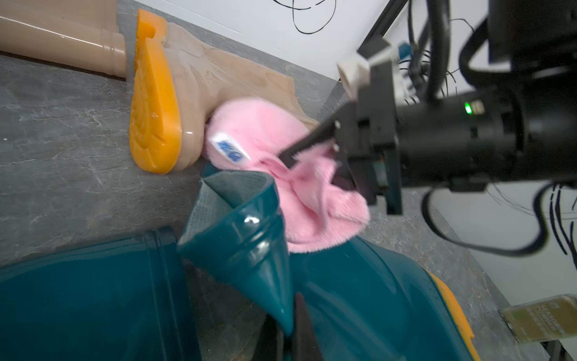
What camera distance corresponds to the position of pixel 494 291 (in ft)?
1.220

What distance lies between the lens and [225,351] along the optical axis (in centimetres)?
14.8

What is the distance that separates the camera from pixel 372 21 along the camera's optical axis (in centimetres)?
60.8

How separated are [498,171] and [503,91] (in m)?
0.042

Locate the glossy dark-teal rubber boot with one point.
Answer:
(363, 299)

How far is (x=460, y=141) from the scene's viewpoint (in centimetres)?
11.7

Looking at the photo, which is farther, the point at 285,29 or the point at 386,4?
the point at 386,4

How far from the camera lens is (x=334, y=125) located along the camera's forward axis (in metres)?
0.171

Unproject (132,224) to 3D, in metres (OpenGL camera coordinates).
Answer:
(-0.124, -0.032, -0.167)

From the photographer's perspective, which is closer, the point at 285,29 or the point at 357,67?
the point at 357,67

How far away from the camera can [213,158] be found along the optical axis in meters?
0.181

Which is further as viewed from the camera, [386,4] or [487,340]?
[386,4]

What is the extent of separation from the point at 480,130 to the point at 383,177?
0.178ft

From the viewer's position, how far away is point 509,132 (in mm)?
111

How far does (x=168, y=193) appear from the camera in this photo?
7.68 inches

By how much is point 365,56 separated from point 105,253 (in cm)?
24.4

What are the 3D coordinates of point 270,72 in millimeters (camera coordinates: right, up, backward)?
(-34, 189, -395)

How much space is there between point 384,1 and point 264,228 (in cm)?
74.8
